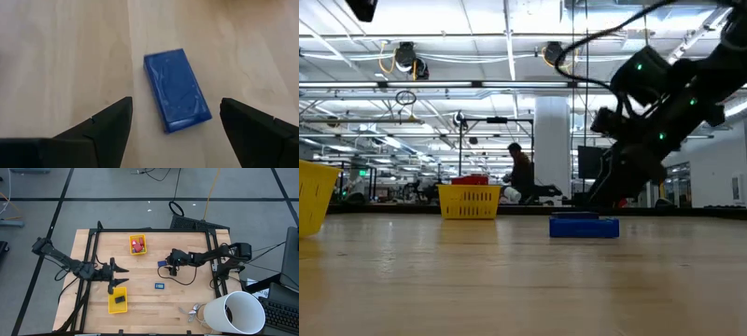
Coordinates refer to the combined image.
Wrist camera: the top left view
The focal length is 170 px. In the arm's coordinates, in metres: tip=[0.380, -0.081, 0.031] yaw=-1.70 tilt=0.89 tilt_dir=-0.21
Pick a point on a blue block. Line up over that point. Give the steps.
Blue block: at (176, 89)
Going straight down, the gripper lands at: (172, 109)
Error right in the image ≈ 0.004 m
Error up in the image ≈ 0.016 m
Image right, in the arm's axes = (cos(yaw), sin(yaw)) = (cos(-1.70), sin(-1.70)) = (-0.129, -0.992)
Image up, in the arm's axes = (-sin(yaw), cos(yaw)) = (0.992, -0.129)
Move = error right * image right + error up * image up = 0.004 * (-0.129, -0.992) + 0.016 * (0.992, -0.129) = (0.015, -0.006) m
Target = tip + move = (0.380, -0.081) + (0.015, -0.006) = (0.395, -0.087) m
Length of the move = sqrt(0.015^2 + (-0.006)^2) = 0.016 m
Lined up to begin with (within 0.02 m)? 0.016 < 0.02, so yes
